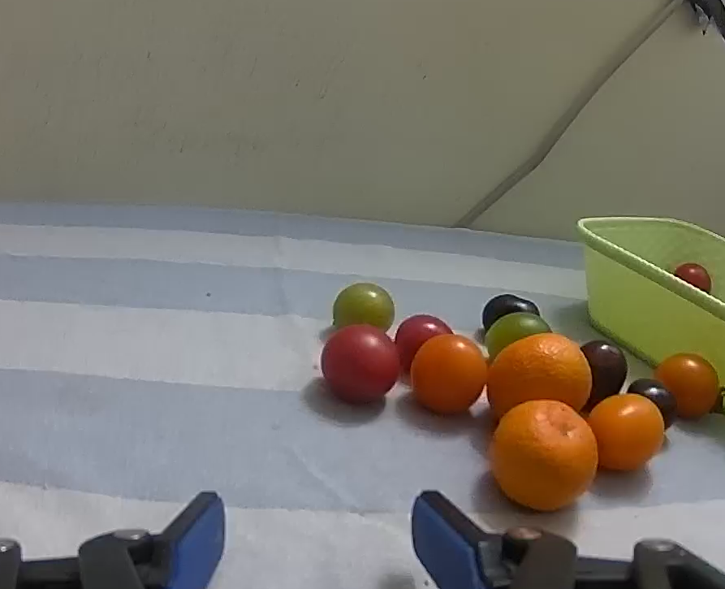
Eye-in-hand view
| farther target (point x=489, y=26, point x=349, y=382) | point x=489, y=26 |
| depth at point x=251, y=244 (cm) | 37.6 |
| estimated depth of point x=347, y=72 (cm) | 42.1 |
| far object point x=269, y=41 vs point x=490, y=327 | point x=269, y=41 |
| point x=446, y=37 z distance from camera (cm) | 42.1 |
